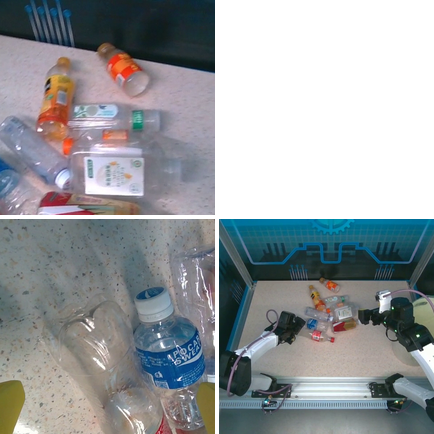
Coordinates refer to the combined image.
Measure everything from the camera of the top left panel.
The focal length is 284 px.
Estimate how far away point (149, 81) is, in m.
0.614
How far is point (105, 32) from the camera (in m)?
0.661
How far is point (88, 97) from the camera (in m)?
0.606
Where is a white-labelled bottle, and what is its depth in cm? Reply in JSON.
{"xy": [114, 169], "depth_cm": 41.2}
